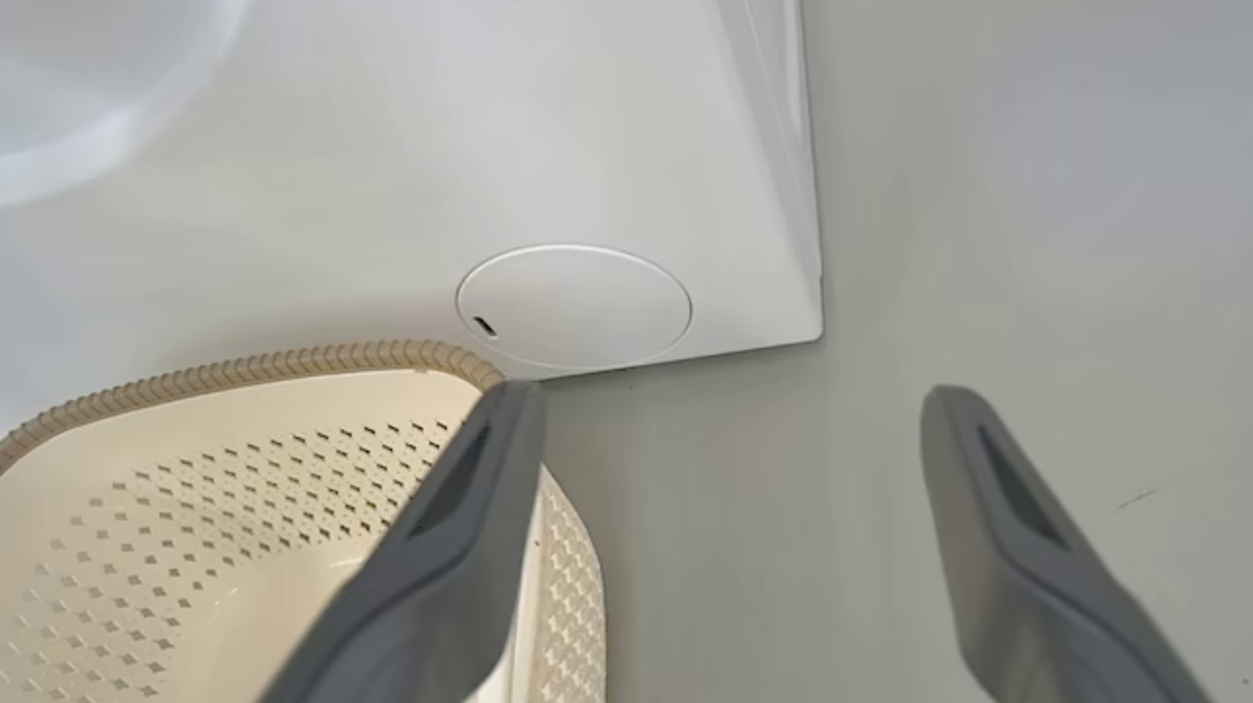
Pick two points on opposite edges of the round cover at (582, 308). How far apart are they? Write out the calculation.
Real span ~ 10.3 cm
Endpoints: (457, 308), (692, 308)
Span in pixels = 692 - 457 = 235 px
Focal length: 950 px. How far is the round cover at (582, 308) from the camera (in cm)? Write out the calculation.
Depth = focal length * real span / span in pixels = 950 * 10.3 / 235 = 41.6 cm
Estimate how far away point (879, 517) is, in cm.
40.7
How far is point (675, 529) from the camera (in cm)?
42.9
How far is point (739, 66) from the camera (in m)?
0.31
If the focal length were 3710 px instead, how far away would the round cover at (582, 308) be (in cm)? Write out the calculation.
Depth = focal length * real span / span in pixels = 3710 * 10.3 / 235 = 162.6 cm
